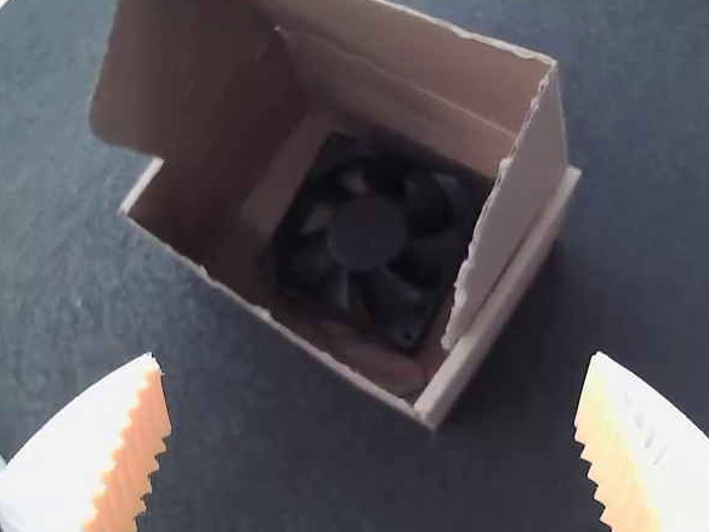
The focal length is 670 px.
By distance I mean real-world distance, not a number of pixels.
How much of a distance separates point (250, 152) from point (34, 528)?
301 mm

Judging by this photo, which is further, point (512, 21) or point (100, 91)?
point (512, 21)

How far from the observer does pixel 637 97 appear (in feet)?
1.219

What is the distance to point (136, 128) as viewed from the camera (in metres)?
0.281

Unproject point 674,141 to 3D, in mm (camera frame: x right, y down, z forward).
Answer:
(194, -76, 359)

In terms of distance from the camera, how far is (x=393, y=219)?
1.034ft

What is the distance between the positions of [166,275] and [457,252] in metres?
0.173

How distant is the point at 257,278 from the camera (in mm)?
368

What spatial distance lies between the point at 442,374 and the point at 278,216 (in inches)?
6.41

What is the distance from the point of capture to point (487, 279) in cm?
24.3

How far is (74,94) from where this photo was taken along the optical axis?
448 mm

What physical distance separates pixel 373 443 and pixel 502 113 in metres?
0.178

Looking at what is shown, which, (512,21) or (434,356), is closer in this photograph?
(434,356)

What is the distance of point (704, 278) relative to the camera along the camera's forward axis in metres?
0.331

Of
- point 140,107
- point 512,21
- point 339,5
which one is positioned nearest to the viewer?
point 339,5

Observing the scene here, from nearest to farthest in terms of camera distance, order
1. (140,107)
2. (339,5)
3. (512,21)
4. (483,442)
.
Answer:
(339,5)
(140,107)
(483,442)
(512,21)

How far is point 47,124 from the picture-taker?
444 mm

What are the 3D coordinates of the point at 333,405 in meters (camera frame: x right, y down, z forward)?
(-0.011, 0.073, 0.346)

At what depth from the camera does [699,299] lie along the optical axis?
12.89 inches

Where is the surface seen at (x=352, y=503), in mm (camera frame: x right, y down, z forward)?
(-1, 123, 328)

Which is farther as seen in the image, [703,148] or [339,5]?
[703,148]

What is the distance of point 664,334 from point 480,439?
0.116 meters

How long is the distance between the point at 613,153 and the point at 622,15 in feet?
0.373
